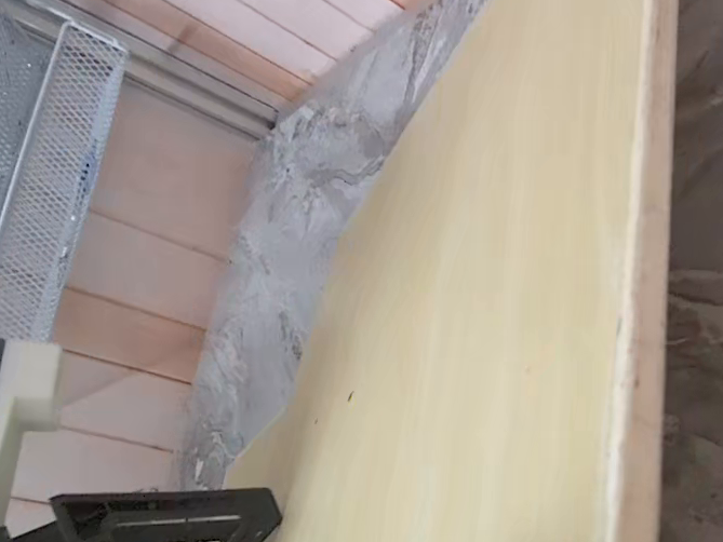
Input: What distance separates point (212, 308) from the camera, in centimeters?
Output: 78.9cm
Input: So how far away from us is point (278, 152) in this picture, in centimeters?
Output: 71.7cm
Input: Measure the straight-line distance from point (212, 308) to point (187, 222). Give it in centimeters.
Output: 8.2cm
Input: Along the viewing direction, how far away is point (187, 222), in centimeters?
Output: 78.9cm
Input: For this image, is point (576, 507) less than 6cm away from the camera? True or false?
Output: False
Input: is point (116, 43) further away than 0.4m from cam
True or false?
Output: True
